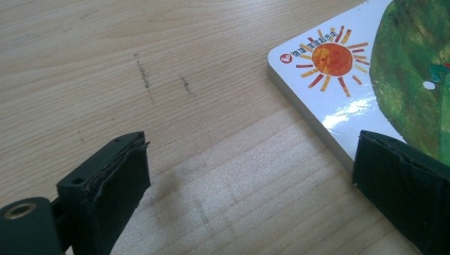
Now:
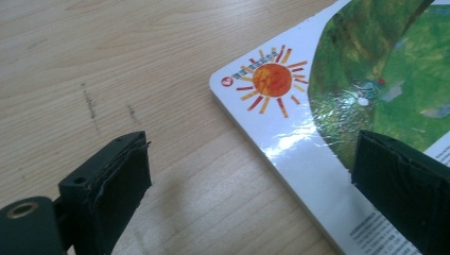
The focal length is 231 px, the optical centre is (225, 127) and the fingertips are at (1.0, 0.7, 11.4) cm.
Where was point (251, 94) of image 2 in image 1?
[311, 71]
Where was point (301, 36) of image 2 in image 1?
[361, 18]
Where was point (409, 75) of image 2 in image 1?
out of view
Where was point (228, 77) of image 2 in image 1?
[287, 54]
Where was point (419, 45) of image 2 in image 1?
out of view
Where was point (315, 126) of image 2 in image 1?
[378, 107]
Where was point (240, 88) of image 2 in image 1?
[300, 66]
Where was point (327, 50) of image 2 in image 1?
[389, 33]
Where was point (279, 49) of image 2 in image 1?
[338, 29]
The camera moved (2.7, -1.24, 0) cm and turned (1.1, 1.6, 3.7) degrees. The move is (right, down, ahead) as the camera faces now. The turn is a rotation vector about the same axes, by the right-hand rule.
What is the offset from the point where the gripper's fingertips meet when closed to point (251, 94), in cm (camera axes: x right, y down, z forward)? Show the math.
Match in image 1: (311, 71)
Lens distortion: small
Without the rotation = (311, 71) rotated by (-1.1, -1.6, -3.7) degrees = (300, 71)
Parallax in x = 300 − 251 = 49 px
Pixels from centre = 300 − 225 = 75 px
Depth = (focal length × move right − pixels from centre × move ahead) / parallax = (231 × 2.7 − 75 × 0) / 49 = (623.7 − 0) / 49 = 623.7 / 49 = 12.7 cm
Right of the camera = (x − centre x) × depth / focal length = (251 − 225) × 12.7 / 231 = 1.4 cm
Down from the camera = (y − centre y) × depth / focal length = (94 − 127) × 12.7 / 231 = -1.8 cm
From the fingertips = (right, down, depth) − fingertips = (1.4, -1.8, 12.7) − (1.0, 0.7, 11.4) = (0.4, -2.5, 1.3) cm
Between the fingers? no
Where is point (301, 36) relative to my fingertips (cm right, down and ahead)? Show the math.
Match in image 1: (361, 18)
Lens distortion: small
Without the rotation = (361, 18) rotated by (-1.1, -1.6, -3.7) degrees = (344, 17)
Parallax in x = 344 − 301 = 43 px
Pixels from centre = 344 − 225 = 119 px
Depth = (focal length × move right − pixels from centre × move ahead) / parallax = (231 × 2.7 − 119 × 0) / 43 = (623.7 − 0) / 43 = 623.7 / 43 = 14.5 cm
Right of the camera = (x − centre x) × depth / focal length = (301 − 225) × 14.5 / 231 = 4.8 cm
Down from the camera = (y − centre y) × depth / focal length = (36 − 127) × 14.5 / 231 = -5.7 cm
From the fingertips = (right, down, depth) − fingertips = (4.8, -5.7, 14.5) − (1.0, 0.7, 11.4) = (3.8, -6.4, 3.1) cm
Between the fingers? no
